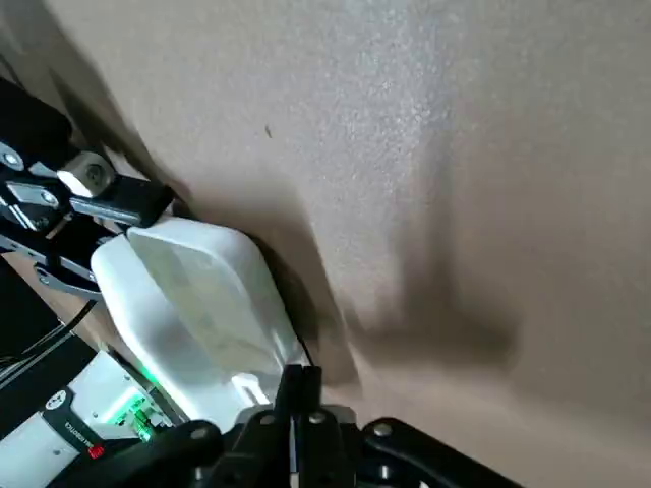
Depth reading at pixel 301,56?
8.8 centimeters
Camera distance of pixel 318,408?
11.5 centimeters
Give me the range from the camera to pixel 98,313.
59.1 centimeters
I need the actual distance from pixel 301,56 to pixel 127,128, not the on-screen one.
10.6 centimeters
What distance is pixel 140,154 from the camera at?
16.9 centimeters
